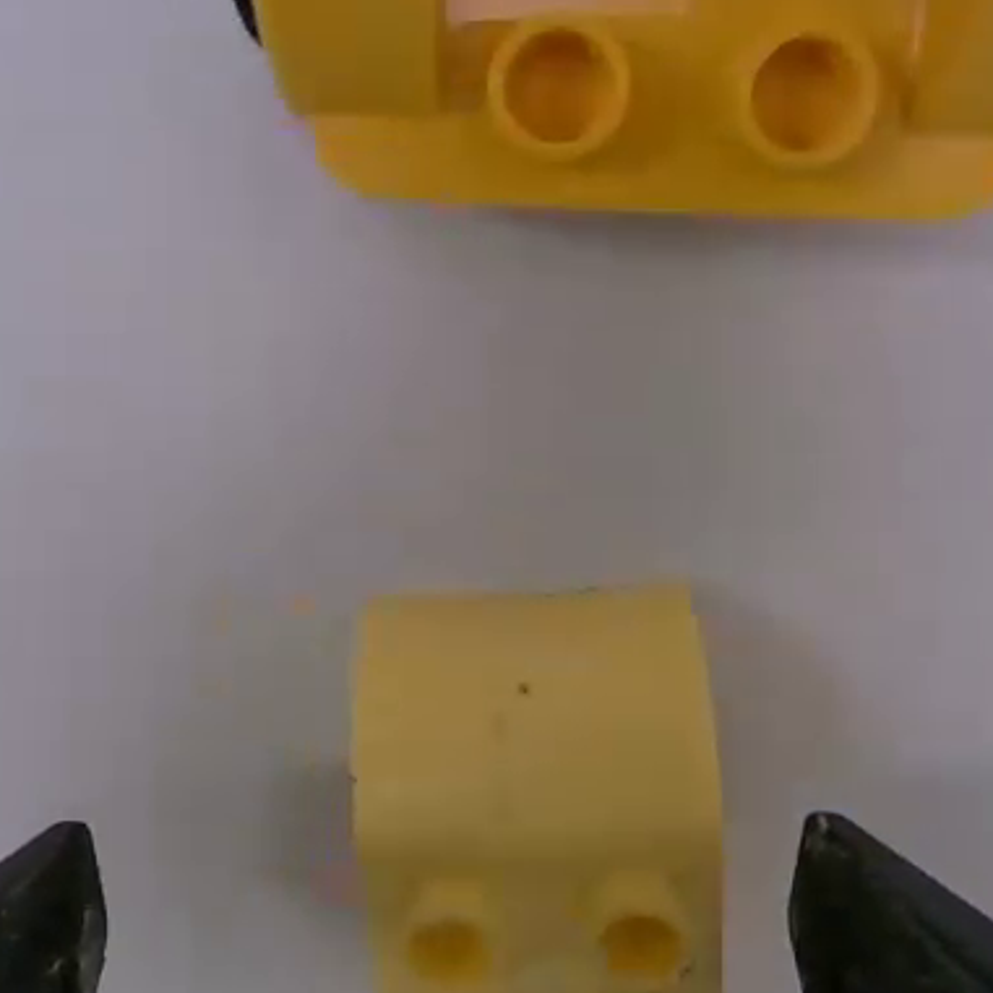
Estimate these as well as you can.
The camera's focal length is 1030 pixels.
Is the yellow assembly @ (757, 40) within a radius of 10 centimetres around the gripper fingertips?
yes
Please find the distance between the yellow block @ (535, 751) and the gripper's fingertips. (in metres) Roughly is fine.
0.02
